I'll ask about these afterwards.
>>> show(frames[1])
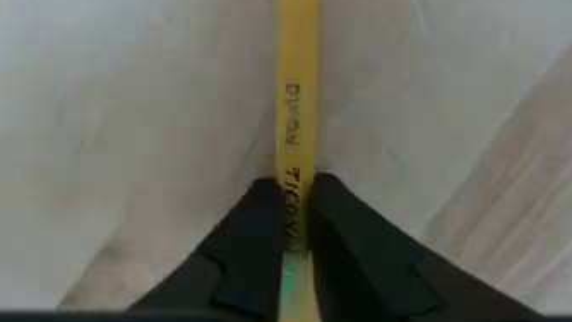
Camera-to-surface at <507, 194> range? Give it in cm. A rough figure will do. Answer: 10 centimeters.
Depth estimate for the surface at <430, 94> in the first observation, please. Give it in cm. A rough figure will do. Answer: 10 centimeters.
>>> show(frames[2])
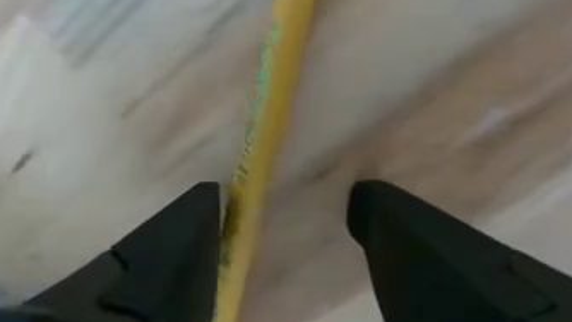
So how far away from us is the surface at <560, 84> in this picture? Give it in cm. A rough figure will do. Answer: 9 centimeters.
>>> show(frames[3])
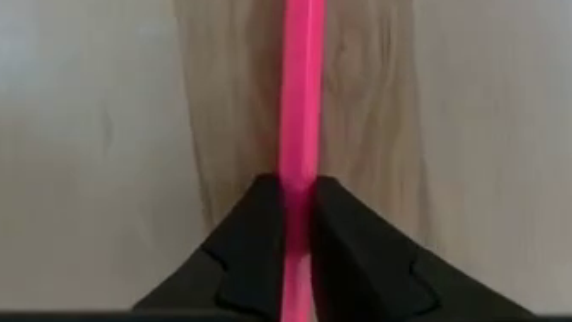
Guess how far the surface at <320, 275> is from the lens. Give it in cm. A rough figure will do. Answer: 9 centimeters.
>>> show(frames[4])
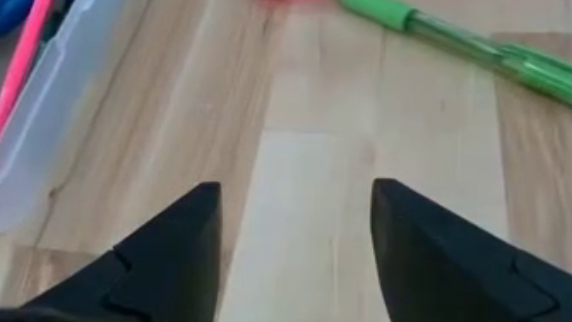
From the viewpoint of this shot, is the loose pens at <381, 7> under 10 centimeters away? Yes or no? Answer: No.
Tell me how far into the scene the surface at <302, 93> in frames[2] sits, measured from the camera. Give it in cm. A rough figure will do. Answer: 9 centimeters.
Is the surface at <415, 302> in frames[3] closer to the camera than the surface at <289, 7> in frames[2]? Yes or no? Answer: Yes.
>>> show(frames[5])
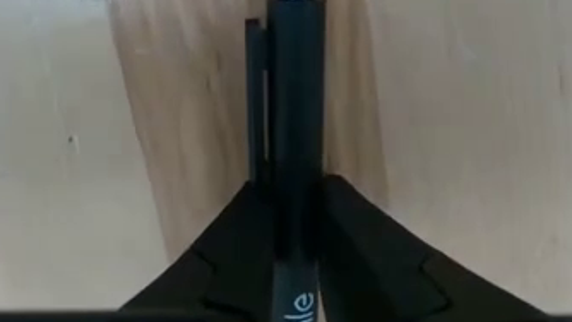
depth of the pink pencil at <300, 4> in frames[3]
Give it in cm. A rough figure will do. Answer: 9 centimeters.
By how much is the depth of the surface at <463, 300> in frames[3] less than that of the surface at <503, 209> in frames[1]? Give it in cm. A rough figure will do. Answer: 4 centimeters.
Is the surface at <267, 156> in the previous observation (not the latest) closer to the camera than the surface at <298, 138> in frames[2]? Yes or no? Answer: No.
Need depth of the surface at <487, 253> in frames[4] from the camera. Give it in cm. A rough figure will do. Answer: 8 centimeters.
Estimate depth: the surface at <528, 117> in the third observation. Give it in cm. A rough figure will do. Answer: 11 centimeters.
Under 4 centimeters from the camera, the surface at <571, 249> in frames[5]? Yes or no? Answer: No.
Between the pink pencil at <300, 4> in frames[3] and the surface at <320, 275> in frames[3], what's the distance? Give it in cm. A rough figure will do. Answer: 4 centimeters.
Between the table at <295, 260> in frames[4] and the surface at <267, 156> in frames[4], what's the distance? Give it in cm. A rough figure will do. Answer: 4 centimeters.
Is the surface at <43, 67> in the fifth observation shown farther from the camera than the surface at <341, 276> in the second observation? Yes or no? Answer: No.
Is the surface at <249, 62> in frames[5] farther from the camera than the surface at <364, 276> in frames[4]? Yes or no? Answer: No.
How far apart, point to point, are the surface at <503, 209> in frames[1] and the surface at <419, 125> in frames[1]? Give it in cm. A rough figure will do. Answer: 2 centimeters.
